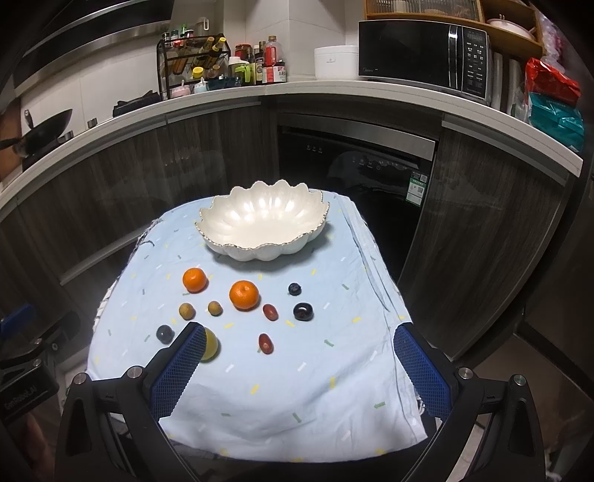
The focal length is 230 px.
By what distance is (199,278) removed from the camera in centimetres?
37.6

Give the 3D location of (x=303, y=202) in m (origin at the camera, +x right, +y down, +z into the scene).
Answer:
(0.010, -0.127, 0.545)

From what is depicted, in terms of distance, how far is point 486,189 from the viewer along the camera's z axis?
0.356 metres

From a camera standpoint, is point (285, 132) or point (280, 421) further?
point (285, 132)

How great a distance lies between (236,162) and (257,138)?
126 mm

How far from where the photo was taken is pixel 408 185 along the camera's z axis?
20.23 inches

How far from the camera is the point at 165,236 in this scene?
0.516 m

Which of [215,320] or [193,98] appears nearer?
[215,320]

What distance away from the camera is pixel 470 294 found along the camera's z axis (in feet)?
1.596

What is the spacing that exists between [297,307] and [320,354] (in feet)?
0.262

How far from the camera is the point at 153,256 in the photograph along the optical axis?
460mm

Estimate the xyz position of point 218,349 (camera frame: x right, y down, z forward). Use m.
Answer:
(-0.118, 0.136, 0.296)

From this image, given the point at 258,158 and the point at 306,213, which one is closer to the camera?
the point at 306,213

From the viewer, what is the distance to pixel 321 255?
0.448 m

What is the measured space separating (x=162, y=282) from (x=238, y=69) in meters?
0.947

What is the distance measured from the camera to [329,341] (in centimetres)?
30.2

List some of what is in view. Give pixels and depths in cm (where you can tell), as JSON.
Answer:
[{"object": "blueberry", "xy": [294, 288], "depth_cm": 37.3}, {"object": "microwave", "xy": [423, 55]}, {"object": "yellow-green fruit", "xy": [210, 345]}, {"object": "light blue cloth", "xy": [316, 389], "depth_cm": 24.6}, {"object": "white scalloped bowl", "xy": [264, 225], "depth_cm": 53.2}, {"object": "built-in dishwasher", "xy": [353, 167], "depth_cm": 62.5}]

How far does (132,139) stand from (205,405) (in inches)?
28.14
